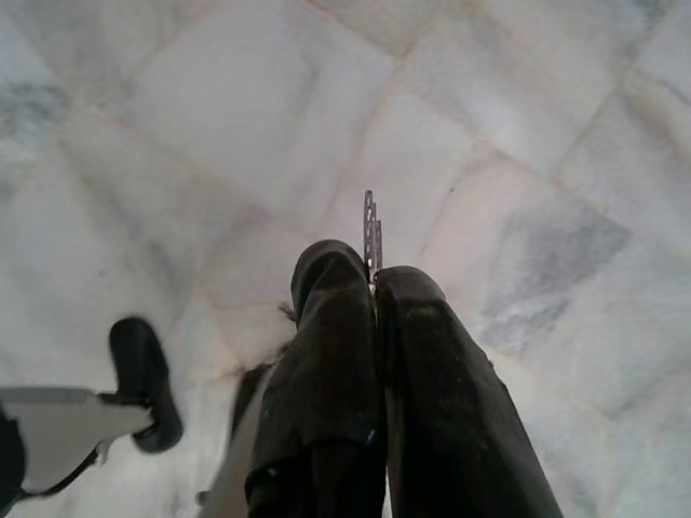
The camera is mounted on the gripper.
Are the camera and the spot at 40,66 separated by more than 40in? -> no
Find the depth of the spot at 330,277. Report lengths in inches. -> 3.2in
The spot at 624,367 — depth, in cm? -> 62.7cm
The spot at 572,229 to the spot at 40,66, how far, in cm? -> 79.6cm
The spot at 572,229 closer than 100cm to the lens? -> yes
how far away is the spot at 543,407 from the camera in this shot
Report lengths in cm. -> 62.9cm
